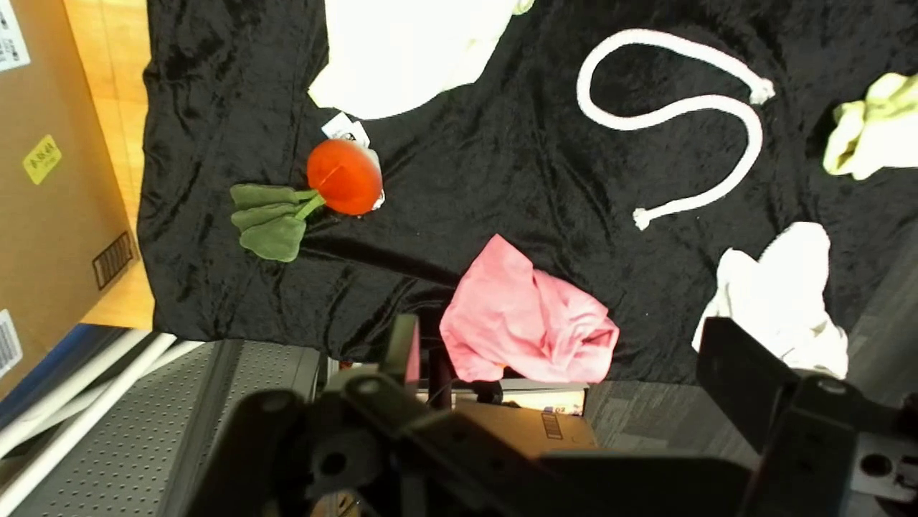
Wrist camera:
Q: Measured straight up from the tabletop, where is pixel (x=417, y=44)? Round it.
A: Its height is 4 centimetres.
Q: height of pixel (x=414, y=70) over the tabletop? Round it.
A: It's 3 centimetres up.
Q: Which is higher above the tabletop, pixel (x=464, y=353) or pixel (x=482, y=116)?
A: It's pixel (x=464, y=353).
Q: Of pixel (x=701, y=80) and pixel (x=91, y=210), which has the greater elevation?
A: Pixel (x=91, y=210) is higher.
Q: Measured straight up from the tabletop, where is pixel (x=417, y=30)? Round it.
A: It's 4 centimetres up.
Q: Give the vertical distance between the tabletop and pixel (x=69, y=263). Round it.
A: It's 11 centimetres up.
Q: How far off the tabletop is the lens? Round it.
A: The camera is at 59 centimetres.
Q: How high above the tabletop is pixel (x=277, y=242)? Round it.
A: It's 4 centimetres up.
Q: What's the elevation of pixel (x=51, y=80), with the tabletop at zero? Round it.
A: It's 6 centimetres up.
